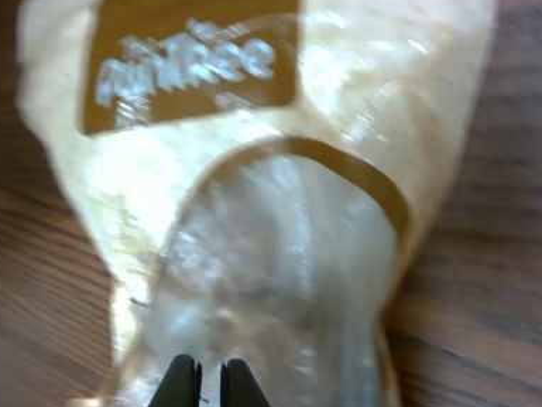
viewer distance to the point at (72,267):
194 millimetres.
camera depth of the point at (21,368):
214 millimetres.
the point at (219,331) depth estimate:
126 millimetres.
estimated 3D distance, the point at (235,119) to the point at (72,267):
121 millimetres.
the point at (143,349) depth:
144 millimetres.
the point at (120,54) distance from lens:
130 millimetres.
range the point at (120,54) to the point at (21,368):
171 millimetres.
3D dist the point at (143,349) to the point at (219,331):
34 millimetres.
